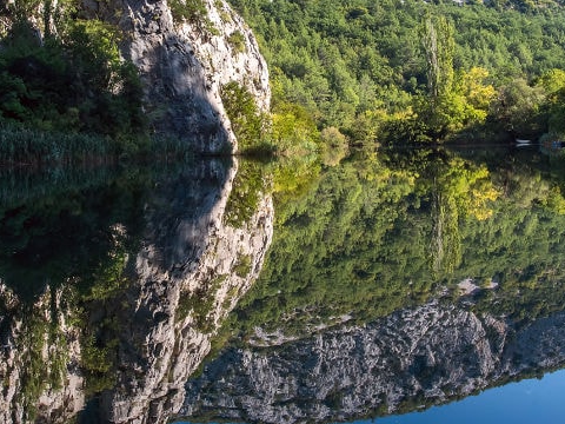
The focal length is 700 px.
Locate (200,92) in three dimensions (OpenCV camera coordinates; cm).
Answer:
(-569, -832, 4707)

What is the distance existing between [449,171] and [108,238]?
22.8 m

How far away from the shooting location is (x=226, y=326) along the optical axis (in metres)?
7.19

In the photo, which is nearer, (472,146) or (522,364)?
(522,364)

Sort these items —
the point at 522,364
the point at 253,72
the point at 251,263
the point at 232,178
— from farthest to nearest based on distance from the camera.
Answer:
the point at 253,72
the point at 232,178
the point at 251,263
the point at 522,364

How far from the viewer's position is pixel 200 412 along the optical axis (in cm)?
510

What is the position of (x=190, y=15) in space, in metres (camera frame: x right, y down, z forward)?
(-6.82, -14.43, 49.44)

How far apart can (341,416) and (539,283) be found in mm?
4668

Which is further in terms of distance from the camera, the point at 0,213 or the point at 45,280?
the point at 0,213

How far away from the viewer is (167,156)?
1653 inches

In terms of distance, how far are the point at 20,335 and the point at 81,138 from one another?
28.1 metres

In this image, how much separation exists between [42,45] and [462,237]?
33362mm

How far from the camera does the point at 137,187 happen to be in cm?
2191

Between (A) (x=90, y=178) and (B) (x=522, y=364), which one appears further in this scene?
(A) (x=90, y=178)

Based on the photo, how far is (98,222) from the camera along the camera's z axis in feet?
42.5

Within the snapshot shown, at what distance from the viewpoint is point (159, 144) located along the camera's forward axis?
4149cm

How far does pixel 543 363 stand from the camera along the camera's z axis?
234 inches

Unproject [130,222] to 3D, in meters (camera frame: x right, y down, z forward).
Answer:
(-2.90, 0.14, 13.19)

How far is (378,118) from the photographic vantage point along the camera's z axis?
234 feet

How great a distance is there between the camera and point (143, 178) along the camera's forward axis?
26.5 meters

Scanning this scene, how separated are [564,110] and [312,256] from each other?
4183 cm

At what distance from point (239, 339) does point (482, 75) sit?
6529 cm

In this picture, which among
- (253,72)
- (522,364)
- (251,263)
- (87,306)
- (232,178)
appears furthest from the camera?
(253,72)
